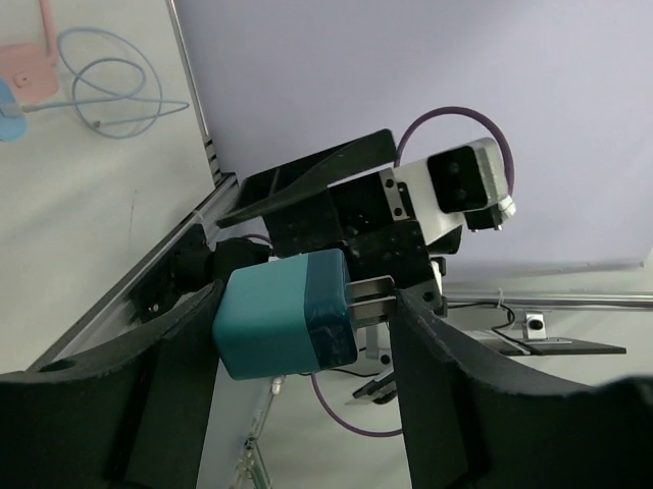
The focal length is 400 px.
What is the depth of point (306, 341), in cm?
12.1
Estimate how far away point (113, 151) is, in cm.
49.3
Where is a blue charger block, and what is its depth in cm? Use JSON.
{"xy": [282, 323], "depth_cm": 11.9}
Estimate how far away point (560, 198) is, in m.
0.78
